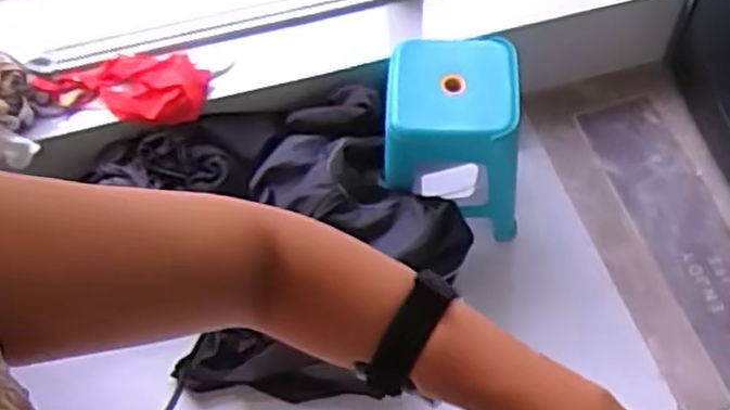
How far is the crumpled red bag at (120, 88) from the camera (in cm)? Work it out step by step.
Endpoints: (29, 84), (211, 74)
Actual size: about 34.5 cm
Size in pixels = sqrt((211 - 29)^2 + (84 - 74)^2) = 182 px
Focal length: about 770 px
Distance = focal length * actual size / size in pixels = 770 * 34.5 / 182 = 146.0 cm
